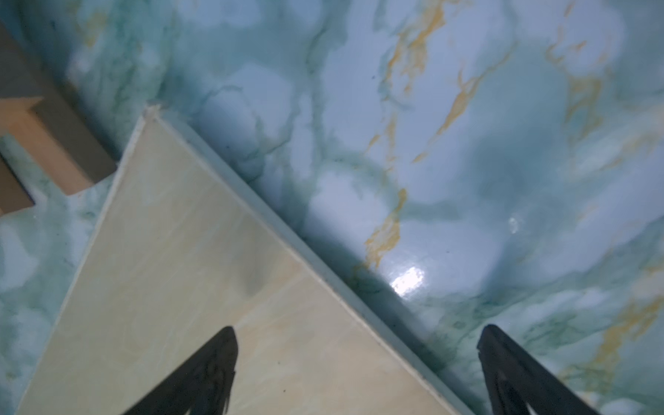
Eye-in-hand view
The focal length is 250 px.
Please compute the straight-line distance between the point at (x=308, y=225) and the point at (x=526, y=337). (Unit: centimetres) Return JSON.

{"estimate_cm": 10.3}

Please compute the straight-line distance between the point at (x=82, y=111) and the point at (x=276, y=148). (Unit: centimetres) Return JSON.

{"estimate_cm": 9.1}

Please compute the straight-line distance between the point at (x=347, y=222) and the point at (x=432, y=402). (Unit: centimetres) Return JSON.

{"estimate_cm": 8.7}

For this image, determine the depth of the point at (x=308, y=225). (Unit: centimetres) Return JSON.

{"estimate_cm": 10.8}

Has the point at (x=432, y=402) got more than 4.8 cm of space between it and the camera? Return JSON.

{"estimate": true}

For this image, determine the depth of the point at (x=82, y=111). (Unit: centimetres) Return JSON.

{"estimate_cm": 11.8}

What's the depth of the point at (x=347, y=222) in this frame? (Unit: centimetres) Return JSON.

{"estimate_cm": 10.3}

